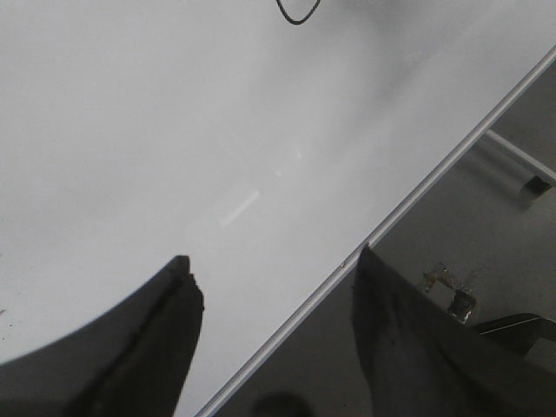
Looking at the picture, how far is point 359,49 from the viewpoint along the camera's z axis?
0.377 m

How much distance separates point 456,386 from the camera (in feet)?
0.220

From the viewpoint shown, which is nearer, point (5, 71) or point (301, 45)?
point (5, 71)

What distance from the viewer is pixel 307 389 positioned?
1044 millimetres

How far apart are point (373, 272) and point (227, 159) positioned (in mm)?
252

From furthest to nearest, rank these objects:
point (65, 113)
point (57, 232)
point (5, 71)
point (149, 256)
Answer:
1. point (149, 256)
2. point (57, 232)
3. point (65, 113)
4. point (5, 71)

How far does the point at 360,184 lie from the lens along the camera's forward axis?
43.5cm

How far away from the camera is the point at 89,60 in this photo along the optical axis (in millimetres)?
273

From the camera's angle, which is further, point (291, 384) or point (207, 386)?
point (291, 384)

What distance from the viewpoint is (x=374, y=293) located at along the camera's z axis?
0.342ft

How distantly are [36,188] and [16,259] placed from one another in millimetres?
51

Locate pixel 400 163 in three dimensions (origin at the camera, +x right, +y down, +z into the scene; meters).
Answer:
(0.130, -0.027, 0.455)

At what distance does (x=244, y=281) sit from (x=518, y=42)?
404mm

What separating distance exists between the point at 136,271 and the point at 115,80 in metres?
0.146

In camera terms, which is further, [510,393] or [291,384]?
[291,384]

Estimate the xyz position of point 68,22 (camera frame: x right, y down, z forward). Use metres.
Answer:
(-0.127, -0.101, 0.260)

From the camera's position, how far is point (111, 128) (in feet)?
0.961

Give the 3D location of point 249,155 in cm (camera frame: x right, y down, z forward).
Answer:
(-2.4, -2.8, 35.7)

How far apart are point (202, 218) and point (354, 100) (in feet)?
0.572

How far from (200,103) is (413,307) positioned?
0.264 meters

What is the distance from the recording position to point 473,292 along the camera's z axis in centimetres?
109.2

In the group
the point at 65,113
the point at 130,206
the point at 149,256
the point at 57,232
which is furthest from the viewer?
the point at 149,256

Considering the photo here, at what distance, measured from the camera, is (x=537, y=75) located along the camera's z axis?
51.9cm
